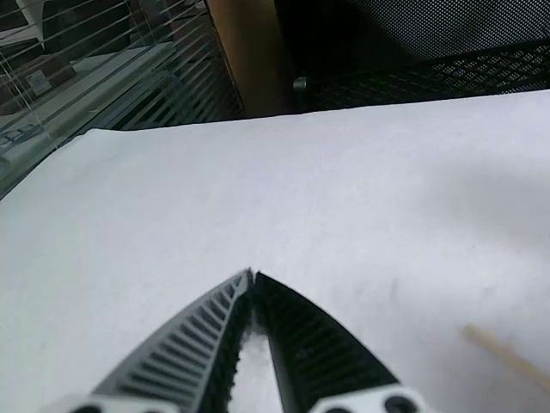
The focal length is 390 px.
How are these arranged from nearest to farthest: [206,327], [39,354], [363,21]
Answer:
[206,327] → [39,354] → [363,21]

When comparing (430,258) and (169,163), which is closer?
(430,258)

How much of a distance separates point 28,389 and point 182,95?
34.03 inches

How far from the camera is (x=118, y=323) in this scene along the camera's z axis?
289mm

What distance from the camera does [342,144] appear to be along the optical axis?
41.1 centimetres

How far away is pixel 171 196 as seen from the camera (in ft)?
1.359

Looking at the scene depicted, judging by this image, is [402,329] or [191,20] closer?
[402,329]

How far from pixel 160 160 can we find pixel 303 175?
204mm

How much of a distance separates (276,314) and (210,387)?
0.032 meters

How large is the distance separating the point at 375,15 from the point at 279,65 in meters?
0.547

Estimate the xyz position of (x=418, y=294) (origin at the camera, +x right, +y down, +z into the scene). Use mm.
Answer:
(91, 56, 248)

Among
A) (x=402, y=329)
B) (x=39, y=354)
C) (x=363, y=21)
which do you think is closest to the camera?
(x=402, y=329)

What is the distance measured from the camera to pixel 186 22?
41.32 inches

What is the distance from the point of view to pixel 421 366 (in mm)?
212

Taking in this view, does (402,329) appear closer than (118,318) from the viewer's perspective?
Yes

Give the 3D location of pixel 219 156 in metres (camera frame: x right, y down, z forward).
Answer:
(-0.066, -0.060, 0.459)

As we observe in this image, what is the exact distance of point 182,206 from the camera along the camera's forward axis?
39.3 cm

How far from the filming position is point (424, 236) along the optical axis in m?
0.284

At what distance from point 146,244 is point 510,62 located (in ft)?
2.087

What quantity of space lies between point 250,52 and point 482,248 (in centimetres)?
101.5

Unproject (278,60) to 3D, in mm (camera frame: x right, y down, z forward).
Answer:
(7, -439, 1171)

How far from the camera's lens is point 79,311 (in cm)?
31.0

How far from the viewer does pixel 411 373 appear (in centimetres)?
21.0
